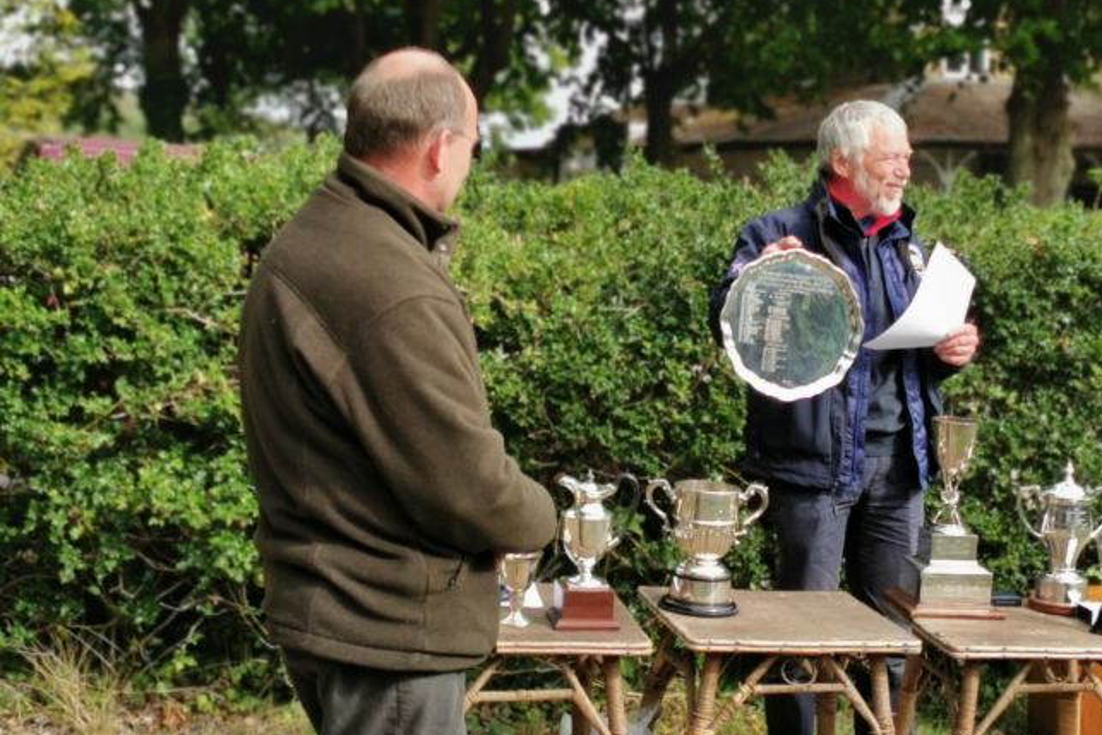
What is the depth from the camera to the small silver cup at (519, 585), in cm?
382.4
